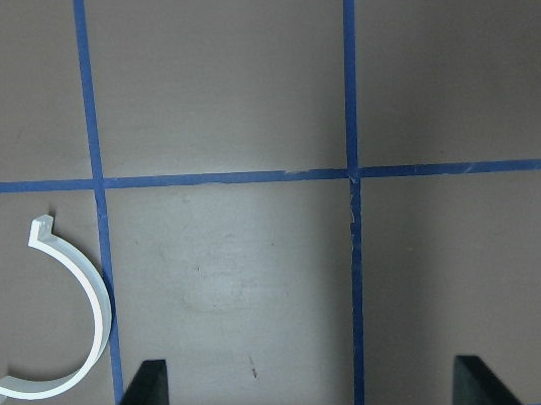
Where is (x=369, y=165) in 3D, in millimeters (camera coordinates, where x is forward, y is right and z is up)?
(428, 91, 34)

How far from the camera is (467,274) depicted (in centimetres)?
43.9

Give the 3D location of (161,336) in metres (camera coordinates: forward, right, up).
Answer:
(0.465, -0.107, -0.134)

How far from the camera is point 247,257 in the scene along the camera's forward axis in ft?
1.467

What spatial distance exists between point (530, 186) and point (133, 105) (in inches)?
14.52

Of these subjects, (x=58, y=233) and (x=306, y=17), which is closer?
(x=306, y=17)

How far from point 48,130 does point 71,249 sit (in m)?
0.114

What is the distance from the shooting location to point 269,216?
43.9 centimetres

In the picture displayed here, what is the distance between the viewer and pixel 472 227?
0.432m

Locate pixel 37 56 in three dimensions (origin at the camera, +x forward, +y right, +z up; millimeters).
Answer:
(427, -213, 133)

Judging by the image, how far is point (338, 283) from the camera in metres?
0.447

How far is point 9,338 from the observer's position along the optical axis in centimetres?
47.3

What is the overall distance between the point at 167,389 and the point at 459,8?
0.393 metres

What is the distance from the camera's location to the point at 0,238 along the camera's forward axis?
0.457 metres

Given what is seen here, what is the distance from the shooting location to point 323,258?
444mm

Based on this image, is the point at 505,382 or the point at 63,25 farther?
the point at 505,382

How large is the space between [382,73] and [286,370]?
297 millimetres

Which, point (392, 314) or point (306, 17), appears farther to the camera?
point (392, 314)

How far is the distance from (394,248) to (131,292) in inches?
10.10

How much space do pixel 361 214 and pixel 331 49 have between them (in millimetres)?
151

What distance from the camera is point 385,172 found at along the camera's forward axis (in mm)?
428
